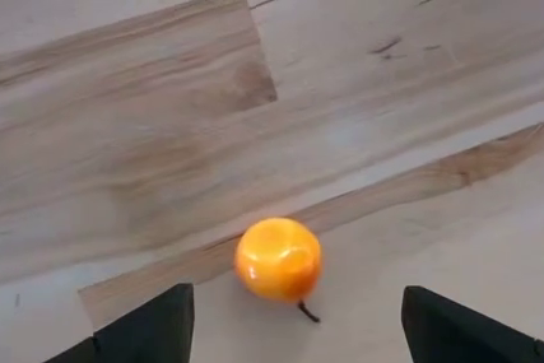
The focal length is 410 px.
From the end effector fingertips to the small orange fruit it is 3.6cm.
